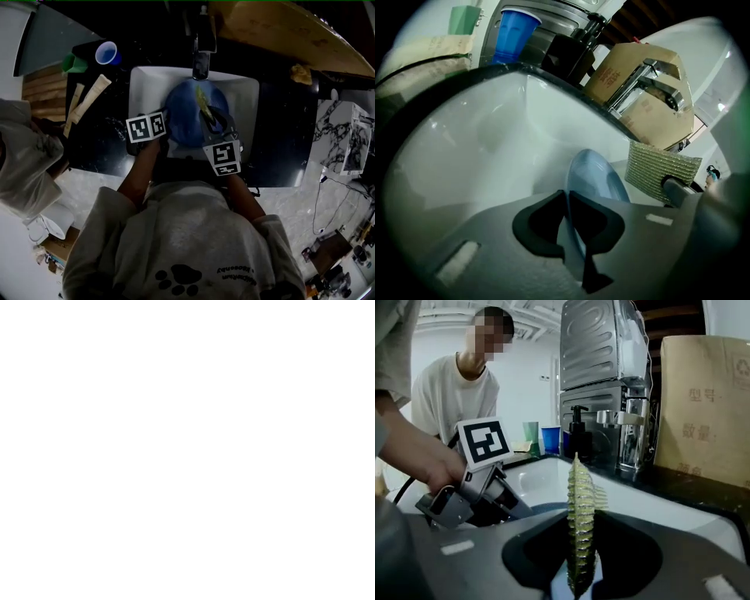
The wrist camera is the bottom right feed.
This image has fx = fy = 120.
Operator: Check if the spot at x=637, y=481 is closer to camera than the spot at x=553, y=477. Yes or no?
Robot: yes
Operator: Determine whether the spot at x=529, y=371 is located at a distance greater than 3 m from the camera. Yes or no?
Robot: no
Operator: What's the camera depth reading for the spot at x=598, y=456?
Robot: I'd say 0.313 m.
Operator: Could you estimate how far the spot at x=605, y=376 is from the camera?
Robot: I'd say 0.520 m.
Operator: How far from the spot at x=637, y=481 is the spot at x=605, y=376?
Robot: The distance is about 0.567 m.
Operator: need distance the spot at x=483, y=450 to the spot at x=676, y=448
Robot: My estimate is 0.346 m.
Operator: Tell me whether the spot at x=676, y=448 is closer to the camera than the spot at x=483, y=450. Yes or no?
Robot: no
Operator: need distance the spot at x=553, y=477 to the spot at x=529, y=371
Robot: Around 2.286 m, point to point.
